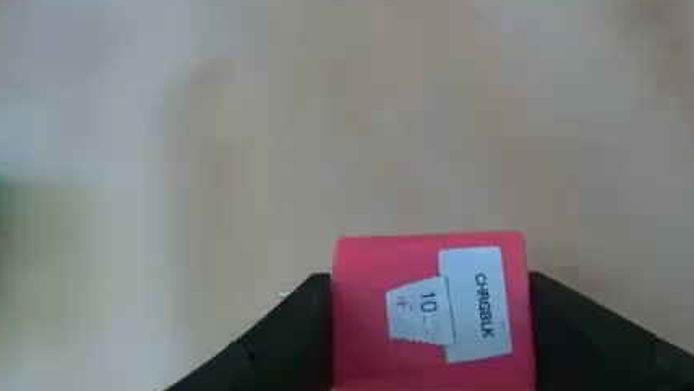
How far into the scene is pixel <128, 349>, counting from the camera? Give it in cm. 22.0 cm.
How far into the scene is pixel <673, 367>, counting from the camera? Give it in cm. 6.3 cm.
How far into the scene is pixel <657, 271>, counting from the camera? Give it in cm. 11.5 cm.
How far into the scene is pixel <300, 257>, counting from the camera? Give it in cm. 17.8 cm.
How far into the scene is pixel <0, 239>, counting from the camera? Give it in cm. 31.6 cm.
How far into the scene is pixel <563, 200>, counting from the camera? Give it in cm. 13.2 cm.
